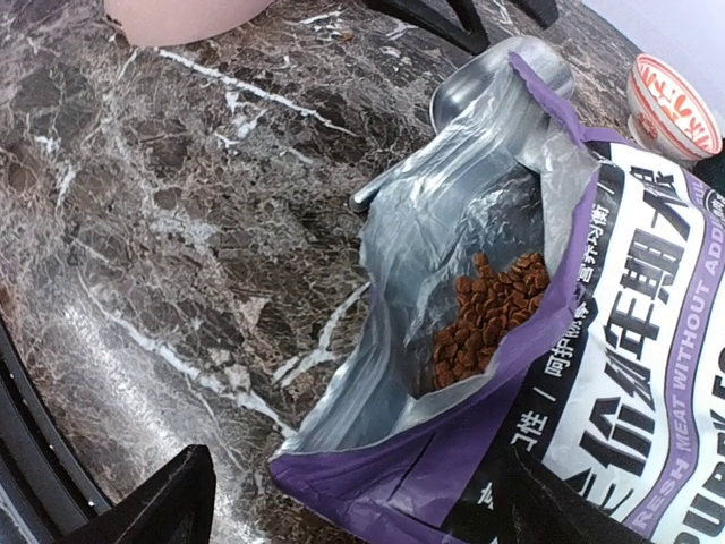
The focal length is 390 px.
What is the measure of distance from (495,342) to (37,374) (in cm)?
24.1

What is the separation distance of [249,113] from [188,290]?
0.398 ft

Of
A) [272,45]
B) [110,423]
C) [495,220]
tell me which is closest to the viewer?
[110,423]

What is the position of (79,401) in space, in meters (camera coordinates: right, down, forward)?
(-0.140, 0.067, 0.159)

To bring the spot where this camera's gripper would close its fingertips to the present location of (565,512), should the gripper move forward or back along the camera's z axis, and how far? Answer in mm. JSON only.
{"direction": "back", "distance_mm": 36}

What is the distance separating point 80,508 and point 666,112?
469 millimetres

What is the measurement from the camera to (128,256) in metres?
0.190

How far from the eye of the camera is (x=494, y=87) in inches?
6.53

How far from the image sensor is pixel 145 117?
22.2 centimetres

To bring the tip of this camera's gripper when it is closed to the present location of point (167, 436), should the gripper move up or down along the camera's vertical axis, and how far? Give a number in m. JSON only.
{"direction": "down", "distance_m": 0.027}

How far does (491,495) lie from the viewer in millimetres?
104

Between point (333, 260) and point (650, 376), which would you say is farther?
point (333, 260)

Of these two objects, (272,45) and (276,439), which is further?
(272,45)

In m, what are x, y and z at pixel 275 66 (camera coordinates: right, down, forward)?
(-0.055, -0.149, 0.250)

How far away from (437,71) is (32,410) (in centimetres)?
35.3

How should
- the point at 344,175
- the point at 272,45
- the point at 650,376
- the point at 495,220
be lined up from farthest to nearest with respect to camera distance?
1. the point at 272,45
2. the point at 344,175
3. the point at 495,220
4. the point at 650,376

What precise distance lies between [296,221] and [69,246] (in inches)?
5.41

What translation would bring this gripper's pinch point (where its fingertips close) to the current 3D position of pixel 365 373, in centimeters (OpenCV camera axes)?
(0.4, -2.0, 2.7)

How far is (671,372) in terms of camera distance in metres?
0.109

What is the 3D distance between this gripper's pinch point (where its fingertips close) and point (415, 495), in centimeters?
3.1

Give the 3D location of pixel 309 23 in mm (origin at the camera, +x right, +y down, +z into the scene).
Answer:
(-34, -205, 273)

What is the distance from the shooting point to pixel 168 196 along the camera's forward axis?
0.205m

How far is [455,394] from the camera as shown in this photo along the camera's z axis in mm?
90

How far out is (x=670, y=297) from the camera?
12.0cm

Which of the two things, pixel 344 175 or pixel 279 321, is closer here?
pixel 279 321

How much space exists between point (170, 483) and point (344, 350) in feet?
0.405

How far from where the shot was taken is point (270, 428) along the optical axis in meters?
0.171
